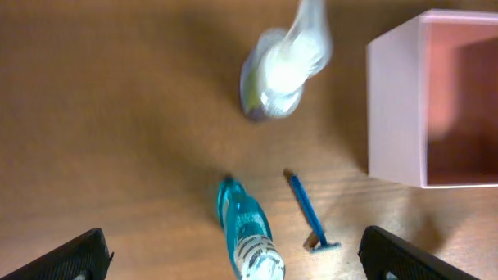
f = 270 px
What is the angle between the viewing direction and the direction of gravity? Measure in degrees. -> 11 deg
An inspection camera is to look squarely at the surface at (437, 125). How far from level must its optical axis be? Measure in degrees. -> 89 deg
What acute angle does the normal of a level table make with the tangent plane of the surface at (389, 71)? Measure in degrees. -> 0 deg
